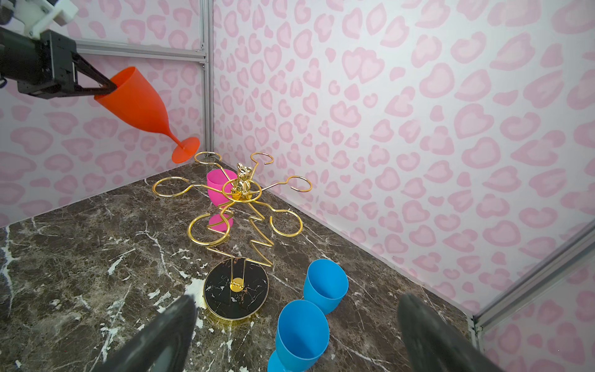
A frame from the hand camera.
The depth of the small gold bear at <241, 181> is three hundred forty-eight millimetres.
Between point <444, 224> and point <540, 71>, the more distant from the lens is point <444, 224>.
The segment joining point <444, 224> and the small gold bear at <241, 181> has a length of five hundred eighty-nine millimetres.
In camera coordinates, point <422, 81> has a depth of five hundred twenty-two millimetres.
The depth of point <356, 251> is seven hundred thirteen millimetres.
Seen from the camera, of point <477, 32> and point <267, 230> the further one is point <267, 230>.
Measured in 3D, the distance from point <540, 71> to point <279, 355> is seven hundred two millimetres.
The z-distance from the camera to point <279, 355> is three hundred thirty-three millimetres.
